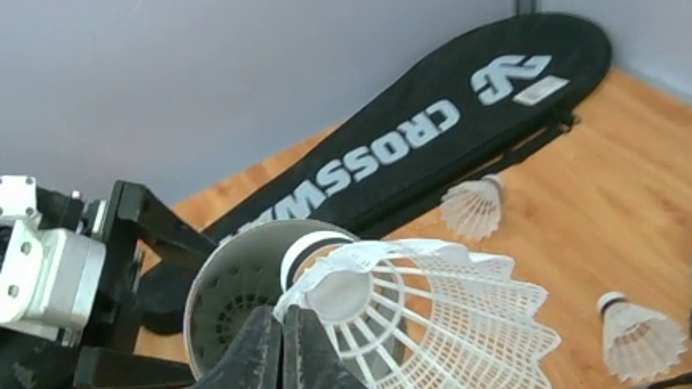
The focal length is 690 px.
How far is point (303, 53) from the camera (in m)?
0.894
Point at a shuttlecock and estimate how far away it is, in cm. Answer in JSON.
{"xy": [640, 333], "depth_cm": 54.6}
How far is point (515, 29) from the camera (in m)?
0.948
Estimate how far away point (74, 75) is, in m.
0.785
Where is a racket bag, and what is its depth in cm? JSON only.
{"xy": [475, 109], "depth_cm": 85.9}
